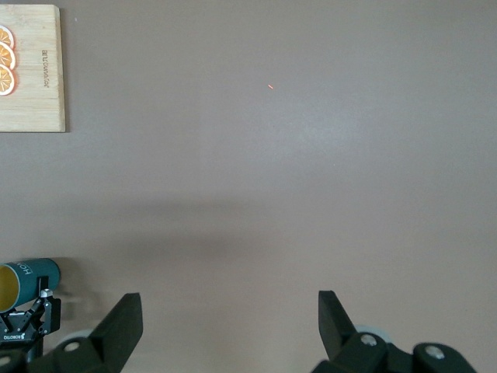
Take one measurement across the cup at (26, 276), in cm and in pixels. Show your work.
Actual size ≈ 7.8 cm
Opposite edges: (24, 260), (31, 300)
Size in the image = √((31 − 24)² + (300 − 260)²) = 41 px
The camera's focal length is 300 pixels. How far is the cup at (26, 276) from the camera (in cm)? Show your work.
Distance = focal length × actual size ÷ size in the image = 300 × 7.8 ÷ 41 = 57.1 cm
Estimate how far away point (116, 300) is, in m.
0.636
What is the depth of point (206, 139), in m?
0.594
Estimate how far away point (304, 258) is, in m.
0.610
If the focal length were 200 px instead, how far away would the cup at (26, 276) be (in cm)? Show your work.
Distance = focal length × actual size ÷ size in the image = 200 × 7.8 ÷ 41 = 38.0 cm
